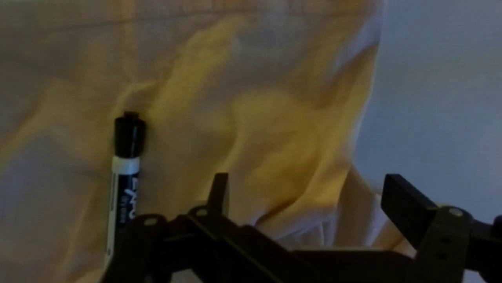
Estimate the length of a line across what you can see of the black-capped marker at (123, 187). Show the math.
Real size ≈ 1.7 cm
Opposite edges: (111, 187), (137, 189)
Size in pixels = √((137 − 111)² + (189 − 187)²) = 26 px
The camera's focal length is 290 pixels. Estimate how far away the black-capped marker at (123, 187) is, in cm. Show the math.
Depth = focal length × real size / size in pixels = 290 × 1.7 / 26 = 19.0 cm
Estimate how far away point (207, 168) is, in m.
0.193
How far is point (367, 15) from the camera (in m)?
0.158
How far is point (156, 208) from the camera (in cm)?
20.6
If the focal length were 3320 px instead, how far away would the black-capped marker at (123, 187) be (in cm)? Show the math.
Depth = focal length × real size / size in pixels = 3320 × 1.7 / 26 = 217.1 cm
